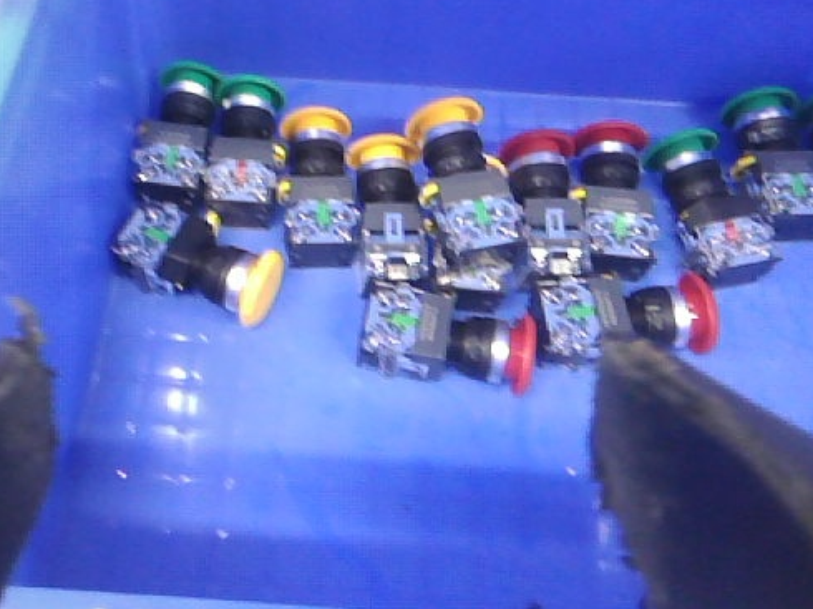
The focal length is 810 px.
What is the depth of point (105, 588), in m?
0.334
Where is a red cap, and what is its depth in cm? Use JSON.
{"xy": [546, 140], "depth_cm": 41.4}
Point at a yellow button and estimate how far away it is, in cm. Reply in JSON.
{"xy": [262, 287], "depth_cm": 37.9}
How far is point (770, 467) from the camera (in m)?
0.070
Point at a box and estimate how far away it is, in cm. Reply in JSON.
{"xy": [254, 483], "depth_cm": 35.7}
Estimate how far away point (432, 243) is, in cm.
39.2
